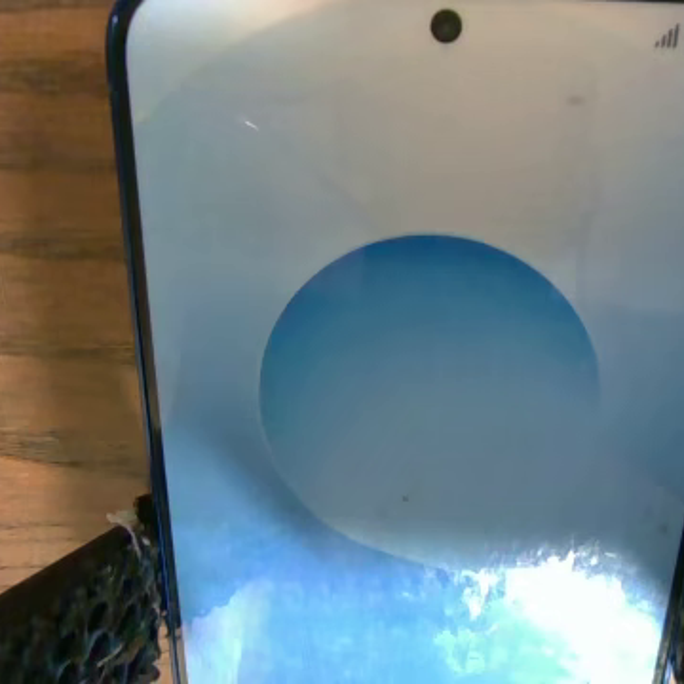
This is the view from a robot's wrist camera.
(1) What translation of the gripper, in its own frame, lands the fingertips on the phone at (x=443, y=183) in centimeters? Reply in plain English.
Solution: To get to the phone: 0.3 centimetres to the right, 5.8 centimetres up and 0.1 centimetres back.
